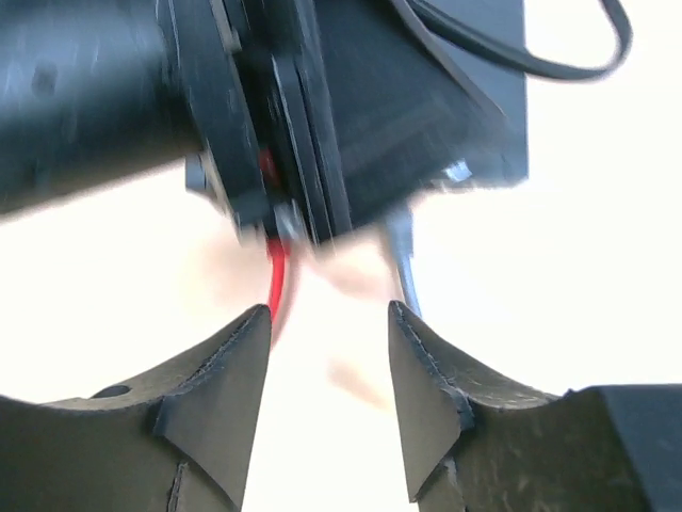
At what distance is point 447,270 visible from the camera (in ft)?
0.676

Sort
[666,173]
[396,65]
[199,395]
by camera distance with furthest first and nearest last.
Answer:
[666,173] > [396,65] > [199,395]

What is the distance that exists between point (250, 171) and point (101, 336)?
0.180 metres

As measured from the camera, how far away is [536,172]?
0.203 m

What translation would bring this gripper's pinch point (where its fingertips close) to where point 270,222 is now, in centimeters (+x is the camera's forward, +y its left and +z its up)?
(-3.9, 1.4, 2.9)

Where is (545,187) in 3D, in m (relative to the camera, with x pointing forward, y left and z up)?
(0.202, -0.097, 0.035)

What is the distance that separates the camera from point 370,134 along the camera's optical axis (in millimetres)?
114

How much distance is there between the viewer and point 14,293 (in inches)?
9.39

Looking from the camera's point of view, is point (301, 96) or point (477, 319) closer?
point (301, 96)

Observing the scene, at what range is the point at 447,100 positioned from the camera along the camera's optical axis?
12.4 cm

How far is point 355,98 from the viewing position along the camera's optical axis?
0.360 feet

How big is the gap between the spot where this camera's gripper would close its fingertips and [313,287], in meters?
0.066

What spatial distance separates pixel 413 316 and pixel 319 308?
9.3 cm

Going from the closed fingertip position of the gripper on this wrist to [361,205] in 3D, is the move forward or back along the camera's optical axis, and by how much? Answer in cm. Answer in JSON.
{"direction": "back", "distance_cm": 3.2}

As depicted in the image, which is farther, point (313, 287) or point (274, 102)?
point (313, 287)

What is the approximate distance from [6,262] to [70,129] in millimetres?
204

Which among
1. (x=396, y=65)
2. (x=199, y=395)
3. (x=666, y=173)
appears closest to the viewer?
(x=199, y=395)

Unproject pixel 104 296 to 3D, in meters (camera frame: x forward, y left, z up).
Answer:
(0.230, 0.131, -0.020)

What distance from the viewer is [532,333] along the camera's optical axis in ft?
0.652

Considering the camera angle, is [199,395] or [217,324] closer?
[199,395]

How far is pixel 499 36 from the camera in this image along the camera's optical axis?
0.609 feet

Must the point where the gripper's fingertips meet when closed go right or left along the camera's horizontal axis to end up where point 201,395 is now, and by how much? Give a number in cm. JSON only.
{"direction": "left", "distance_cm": 2.1}

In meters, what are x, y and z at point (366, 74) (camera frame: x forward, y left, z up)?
(0.110, -0.006, 0.048)

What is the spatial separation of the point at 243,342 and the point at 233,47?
2.72 inches

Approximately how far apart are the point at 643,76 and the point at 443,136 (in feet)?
0.469

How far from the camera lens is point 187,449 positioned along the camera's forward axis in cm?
7.0

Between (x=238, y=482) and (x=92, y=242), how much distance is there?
185 mm
